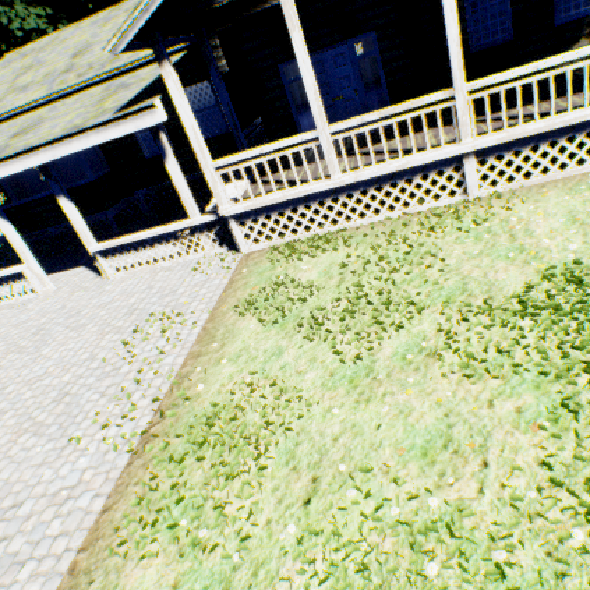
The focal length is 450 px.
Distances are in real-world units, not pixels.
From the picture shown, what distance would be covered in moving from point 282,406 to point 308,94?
577 centimetres

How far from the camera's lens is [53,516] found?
16.7 feet

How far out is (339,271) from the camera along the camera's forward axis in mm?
7963

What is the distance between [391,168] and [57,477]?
7353 mm

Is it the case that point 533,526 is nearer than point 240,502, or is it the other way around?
point 533,526

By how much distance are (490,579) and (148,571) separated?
2.95 m

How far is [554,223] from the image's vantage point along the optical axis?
7.00 m

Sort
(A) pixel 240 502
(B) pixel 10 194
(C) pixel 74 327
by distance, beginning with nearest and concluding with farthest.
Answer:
1. (A) pixel 240 502
2. (C) pixel 74 327
3. (B) pixel 10 194

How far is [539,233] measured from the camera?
6.89m

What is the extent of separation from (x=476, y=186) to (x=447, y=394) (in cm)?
537

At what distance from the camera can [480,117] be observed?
9.80 metres

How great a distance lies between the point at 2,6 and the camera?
106 feet

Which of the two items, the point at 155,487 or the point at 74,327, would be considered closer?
the point at 155,487

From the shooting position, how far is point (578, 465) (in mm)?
3638

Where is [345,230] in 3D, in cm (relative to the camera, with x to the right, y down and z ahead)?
(106, -133, 939)

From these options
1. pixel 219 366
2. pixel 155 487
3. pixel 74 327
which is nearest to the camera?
pixel 155 487

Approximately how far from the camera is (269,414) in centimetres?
536

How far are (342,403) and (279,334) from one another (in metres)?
1.99

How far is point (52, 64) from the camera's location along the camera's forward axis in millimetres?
14817

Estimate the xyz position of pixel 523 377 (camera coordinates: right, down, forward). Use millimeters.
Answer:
(2389, 865, 4601)

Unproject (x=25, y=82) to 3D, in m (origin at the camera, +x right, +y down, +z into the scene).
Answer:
(-8.60, -6.76, 14.54)

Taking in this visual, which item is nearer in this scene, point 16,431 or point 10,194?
point 16,431

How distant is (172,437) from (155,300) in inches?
177
